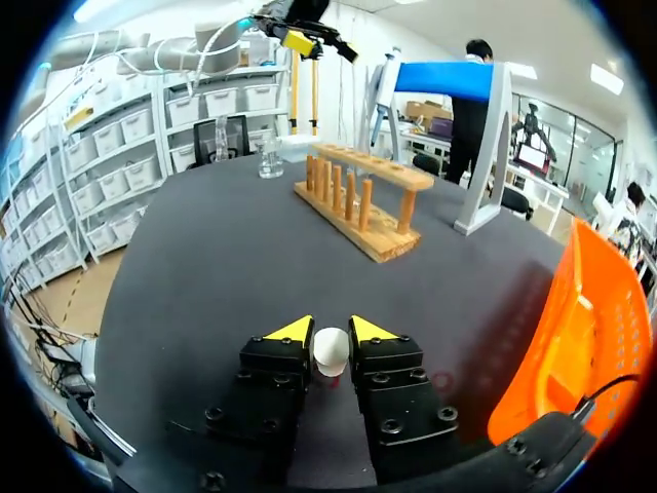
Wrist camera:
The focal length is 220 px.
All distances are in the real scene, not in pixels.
Measured point to point, pixel (292, 230) and pixel (298, 161) are 15 in apart.
Measured point to point, pixel (193, 348) and pixel (388, 154) are 123 in apart.
Measured point to point, pixel (210, 347) and pixel (512, 287) are 12 in apart.
The camera is separated from pixel (512, 287) by 7 in.
The range from the camera to pixel (298, 161) is 23 in.
Pixel (388, 154) sits deeper in the scene than pixel (292, 230), by 101 in.
Pixel (503, 139) has a depth from the camera of 10 in.
In camera coordinates, pixel (193, 348) has a depth of 5 in.
